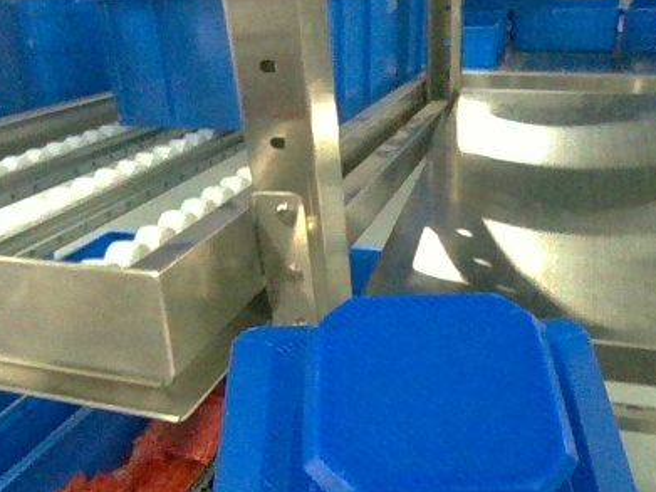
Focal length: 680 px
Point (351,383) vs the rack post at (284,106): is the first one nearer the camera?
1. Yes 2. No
1

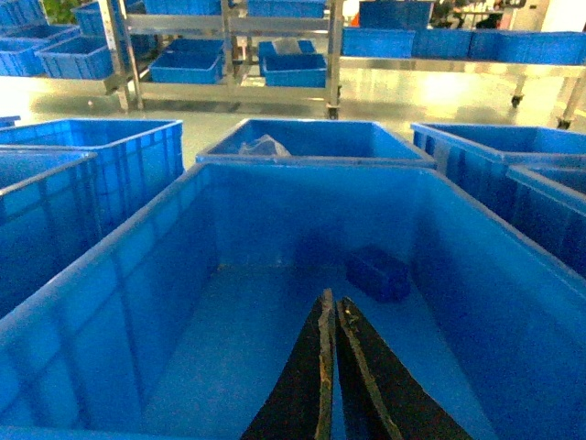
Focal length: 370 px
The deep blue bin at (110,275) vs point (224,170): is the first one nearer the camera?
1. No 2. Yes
2

